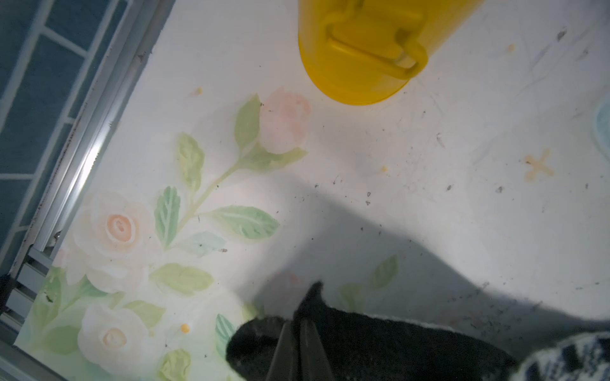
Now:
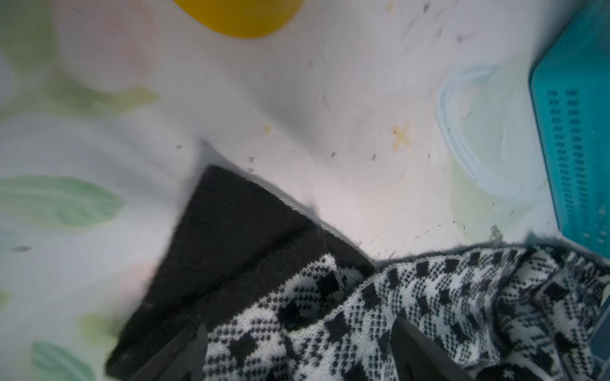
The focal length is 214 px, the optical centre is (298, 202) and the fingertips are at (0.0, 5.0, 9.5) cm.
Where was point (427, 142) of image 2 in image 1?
[581, 170]
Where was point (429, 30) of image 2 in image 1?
[568, 54]
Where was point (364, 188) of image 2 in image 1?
[490, 222]
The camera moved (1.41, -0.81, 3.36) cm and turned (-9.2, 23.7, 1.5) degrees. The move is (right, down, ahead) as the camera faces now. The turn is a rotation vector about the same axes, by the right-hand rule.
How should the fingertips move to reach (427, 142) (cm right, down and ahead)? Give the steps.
Match in image 1: (581, 170)
Lens distortion: small
With the camera's turn undone = (581, 170) rotated by (9.2, -23.7, -1.5) degrees = (421, 145)
Shift in x = 421 - 427 = -6 px, too small to triangulate
Depth by eye ≈ 19.5 cm
Right of the camera ≈ 11.8 cm
Down from the camera ≈ -5.2 cm
From the fingertips = (right, down, depth) - fingertips = (11.8, -5.2, 19.5) - (0.0, 5.0, 9.5) = (11.8, -10.2, 10.0) cm
Between the fingers? no
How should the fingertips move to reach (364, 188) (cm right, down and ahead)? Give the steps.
Match in image 1: (490, 222)
Lens distortion: small
With the camera's turn undone = (490, 222) rotated by (9.2, -23.7, -1.5) degrees = (368, 184)
Shift in x = 368 - 364 = 4 px, too small to triangulate
Depth by eye ≈ 18.2 cm
Right of the camera = (x - centre x) · depth / focal length = (364 - 298) · 18.2 / 214 = 5.6 cm
Down from the camera = (y - centre y) · depth / focal length = (188 - 202) · 18.2 / 214 = -1.2 cm
From the fingertips = (right, down, depth) - fingertips = (5.6, -1.2, 18.2) - (0.0, 5.0, 9.5) = (5.6, -6.2, 8.7) cm
Between the fingers? no
